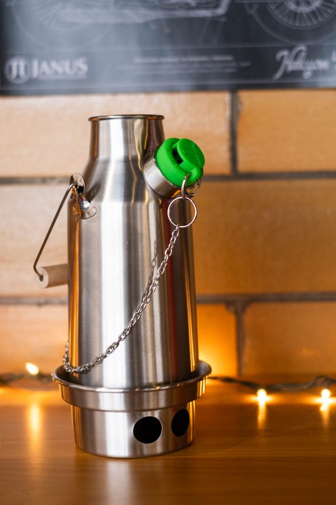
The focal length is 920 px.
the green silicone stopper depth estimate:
820mm
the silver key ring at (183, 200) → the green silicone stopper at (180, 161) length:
40mm
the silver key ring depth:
843mm
